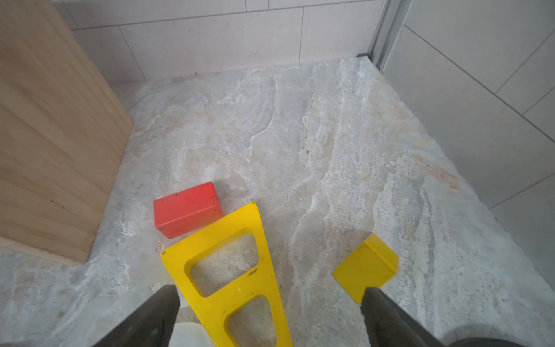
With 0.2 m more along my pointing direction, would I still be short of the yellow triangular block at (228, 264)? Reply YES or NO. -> NO
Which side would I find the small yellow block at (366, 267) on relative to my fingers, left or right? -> right
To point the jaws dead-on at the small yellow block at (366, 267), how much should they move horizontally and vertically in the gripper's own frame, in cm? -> right: 7.9 and down: 3.9
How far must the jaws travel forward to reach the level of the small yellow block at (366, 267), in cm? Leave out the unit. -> 5.1
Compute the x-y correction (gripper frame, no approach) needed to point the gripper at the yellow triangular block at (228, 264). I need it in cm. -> left: 3.9 and down: 5.7
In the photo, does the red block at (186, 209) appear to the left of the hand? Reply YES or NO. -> YES
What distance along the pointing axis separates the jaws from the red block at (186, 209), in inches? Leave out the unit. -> 3.6
